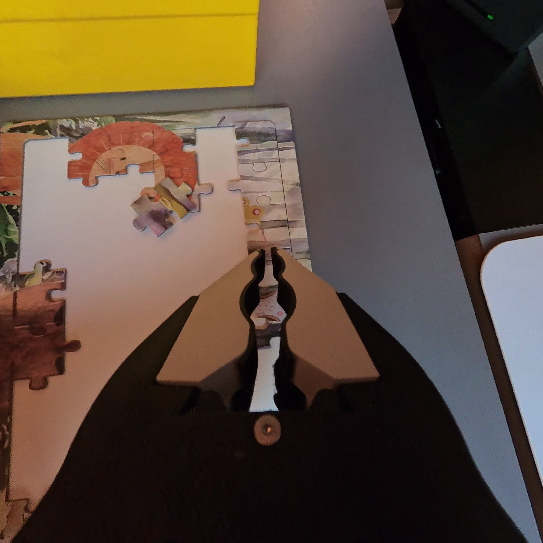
The grey counter located at (352, 147) sits 7 in from the camera.
From where the picture was taken, the surface at (142, 303) is about 6 in away.
As for the surface at (357, 392) and the surface at (515, 316), the farther away is the surface at (515, 316).
Measured from the camera, the surface at (456, 186) is 7 in away.
As the crow flies, the grey counter located at (352, 147) to the surface at (515, 316) is 7 in.
